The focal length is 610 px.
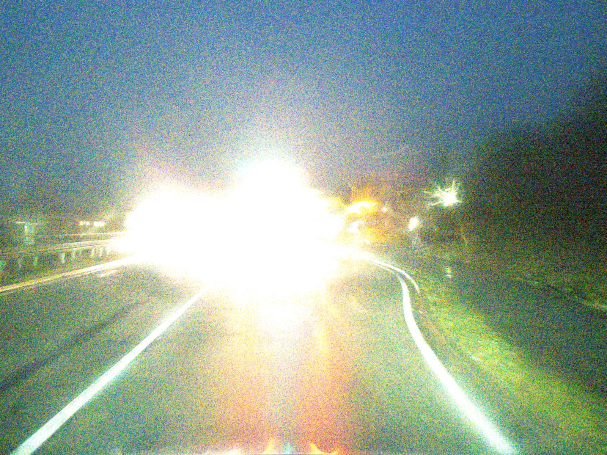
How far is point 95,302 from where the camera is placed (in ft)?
39.6

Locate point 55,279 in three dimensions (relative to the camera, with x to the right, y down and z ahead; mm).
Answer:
(-6709, 1344, 16456)

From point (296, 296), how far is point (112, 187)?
2610 cm

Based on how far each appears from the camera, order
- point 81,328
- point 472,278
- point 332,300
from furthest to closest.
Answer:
point 472,278 > point 332,300 > point 81,328

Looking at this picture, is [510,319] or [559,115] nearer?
[510,319]

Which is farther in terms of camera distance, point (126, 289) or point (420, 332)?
point (126, 289)

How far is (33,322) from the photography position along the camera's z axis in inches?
367

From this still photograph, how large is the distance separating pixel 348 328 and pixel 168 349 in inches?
120

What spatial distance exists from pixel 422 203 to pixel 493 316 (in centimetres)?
4374

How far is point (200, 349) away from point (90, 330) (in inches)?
89.5

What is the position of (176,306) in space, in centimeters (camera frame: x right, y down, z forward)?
(-243, 145, 1170)

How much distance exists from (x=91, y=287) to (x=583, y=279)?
43.8 feet

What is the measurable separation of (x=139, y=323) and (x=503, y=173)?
40.1 meters

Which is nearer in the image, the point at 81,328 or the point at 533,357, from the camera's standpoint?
the point at 533,357

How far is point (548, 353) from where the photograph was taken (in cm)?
728

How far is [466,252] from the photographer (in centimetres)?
3446

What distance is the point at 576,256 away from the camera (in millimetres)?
21034

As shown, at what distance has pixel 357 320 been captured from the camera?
34.0ft

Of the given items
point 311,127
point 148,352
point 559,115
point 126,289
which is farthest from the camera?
point 311,127

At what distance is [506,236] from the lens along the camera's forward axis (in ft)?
109

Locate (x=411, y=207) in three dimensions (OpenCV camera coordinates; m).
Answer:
(9.35, -1.63, 53.61)

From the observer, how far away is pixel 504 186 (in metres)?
40.3

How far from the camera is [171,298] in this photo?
13.1m
